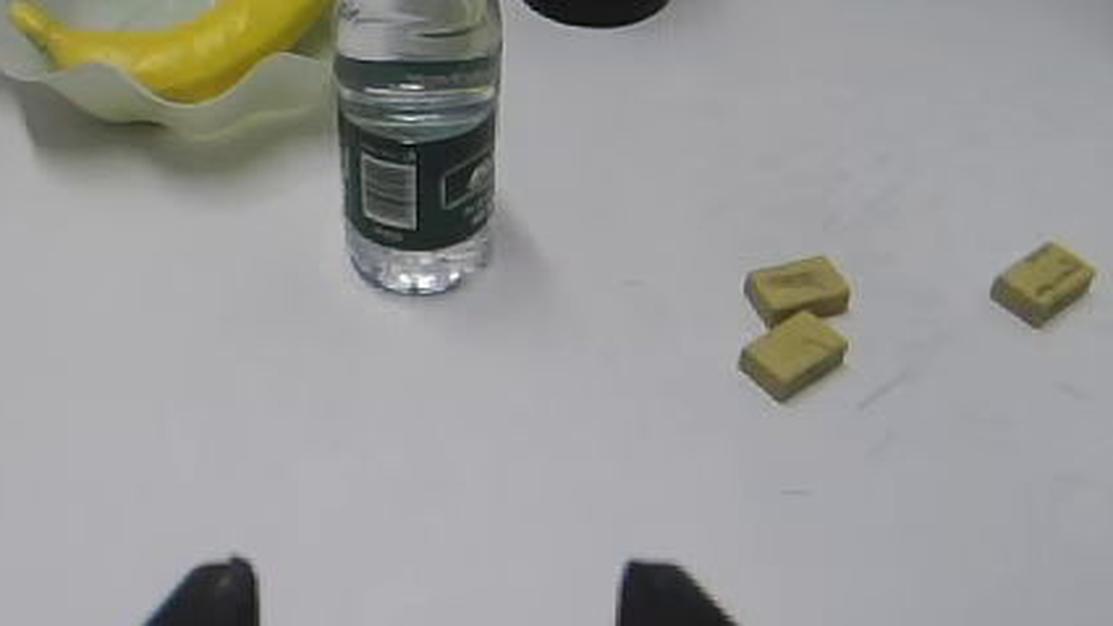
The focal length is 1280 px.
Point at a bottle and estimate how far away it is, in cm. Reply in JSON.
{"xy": [417, 35], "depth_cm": 41.5}
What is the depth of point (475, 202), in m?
0.469
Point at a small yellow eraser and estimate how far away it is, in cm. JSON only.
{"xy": [802, 349], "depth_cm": 45.8}
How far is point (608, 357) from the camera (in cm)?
47.1
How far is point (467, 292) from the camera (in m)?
0.495
